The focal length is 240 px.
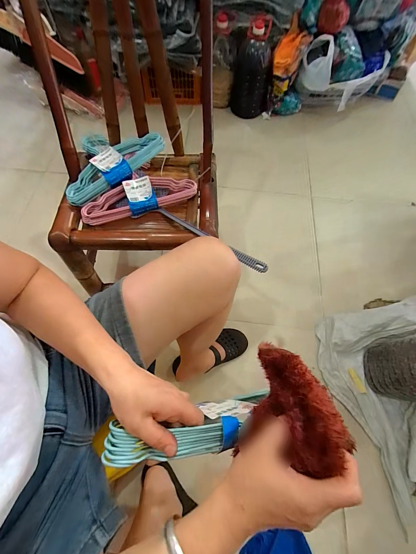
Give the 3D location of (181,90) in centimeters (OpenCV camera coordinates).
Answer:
(-14.0, -97.8, 126.6)

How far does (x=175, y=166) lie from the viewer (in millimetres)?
706

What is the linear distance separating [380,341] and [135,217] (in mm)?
830

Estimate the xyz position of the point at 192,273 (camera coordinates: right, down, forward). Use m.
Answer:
(-0.025, -0.007, 0.400)

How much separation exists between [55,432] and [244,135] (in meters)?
1.342

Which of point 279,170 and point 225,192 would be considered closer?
point 225,192

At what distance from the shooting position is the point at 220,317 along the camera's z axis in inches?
18.51

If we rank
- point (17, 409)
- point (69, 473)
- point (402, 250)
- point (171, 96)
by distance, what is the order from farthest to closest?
point (402, 250)
point (171, 96)
point (69, 473)
point (17, 409)

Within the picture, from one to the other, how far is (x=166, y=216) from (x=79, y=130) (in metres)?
1.045

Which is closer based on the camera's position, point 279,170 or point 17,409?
point 17,409

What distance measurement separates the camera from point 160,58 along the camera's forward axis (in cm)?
55.4

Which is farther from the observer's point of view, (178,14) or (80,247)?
(178,14)

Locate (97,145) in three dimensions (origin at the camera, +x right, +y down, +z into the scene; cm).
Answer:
(-31.1, -36.9, 67.8)

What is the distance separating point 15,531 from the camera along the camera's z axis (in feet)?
0.953

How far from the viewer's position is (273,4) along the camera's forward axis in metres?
1.134

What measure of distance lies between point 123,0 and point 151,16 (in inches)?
2.41

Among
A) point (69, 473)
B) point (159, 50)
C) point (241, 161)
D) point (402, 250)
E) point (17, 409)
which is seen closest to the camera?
point (17, 409)

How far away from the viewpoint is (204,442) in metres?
0.289

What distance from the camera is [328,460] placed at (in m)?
0.203

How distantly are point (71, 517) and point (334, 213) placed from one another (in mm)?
1230

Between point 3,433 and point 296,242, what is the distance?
0.971 m

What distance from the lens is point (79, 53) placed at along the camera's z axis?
1107 millimetres

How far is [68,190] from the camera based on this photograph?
57.9 centimetres
